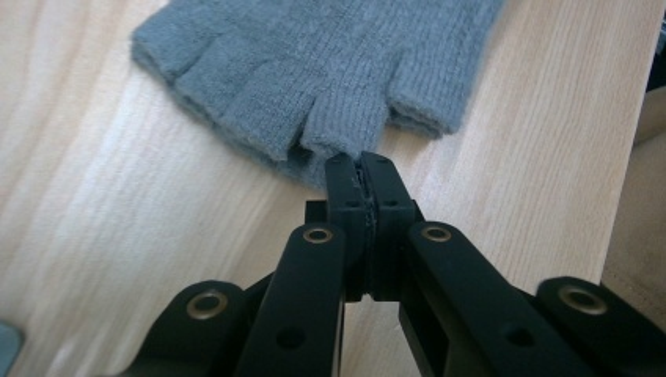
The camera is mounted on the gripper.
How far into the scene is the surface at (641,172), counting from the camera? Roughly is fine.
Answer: 17 cm
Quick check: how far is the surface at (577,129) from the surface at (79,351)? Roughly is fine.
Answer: 21 cm
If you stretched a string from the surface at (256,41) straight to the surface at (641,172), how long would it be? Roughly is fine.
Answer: 20 cm
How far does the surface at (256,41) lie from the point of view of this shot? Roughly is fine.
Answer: 13 cm
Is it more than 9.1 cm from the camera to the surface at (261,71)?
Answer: Yes
